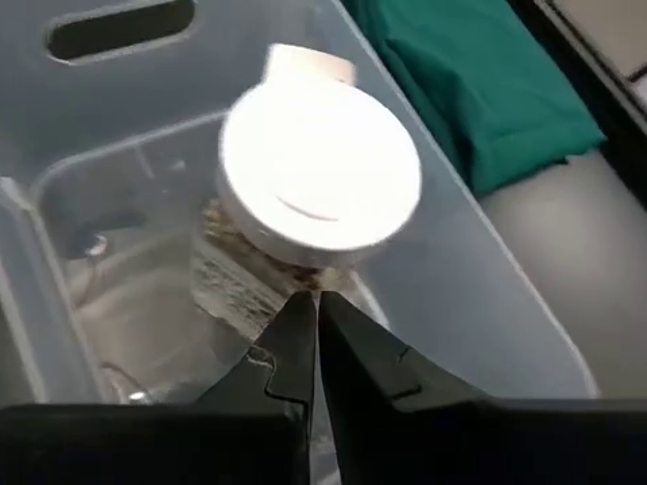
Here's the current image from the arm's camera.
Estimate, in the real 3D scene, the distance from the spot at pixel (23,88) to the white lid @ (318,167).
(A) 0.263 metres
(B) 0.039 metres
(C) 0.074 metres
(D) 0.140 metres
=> (D)
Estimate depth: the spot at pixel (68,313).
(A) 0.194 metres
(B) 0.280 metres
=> (A)
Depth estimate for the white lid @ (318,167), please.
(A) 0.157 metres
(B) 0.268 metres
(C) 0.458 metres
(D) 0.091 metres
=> (D)
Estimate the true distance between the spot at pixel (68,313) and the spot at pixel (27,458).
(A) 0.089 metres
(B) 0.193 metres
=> (B)
